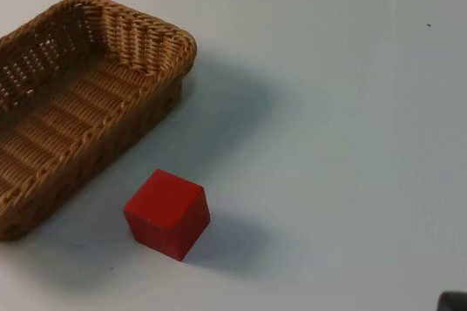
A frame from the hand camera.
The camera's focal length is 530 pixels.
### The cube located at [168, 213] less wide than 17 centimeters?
Yes

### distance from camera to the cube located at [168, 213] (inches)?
Around 17.2 inches.

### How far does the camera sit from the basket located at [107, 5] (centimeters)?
The basket located at [107, 5] sits about 60.8 centimeters away.

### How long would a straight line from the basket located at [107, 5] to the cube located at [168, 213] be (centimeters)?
About 30.3 centimeters apart.

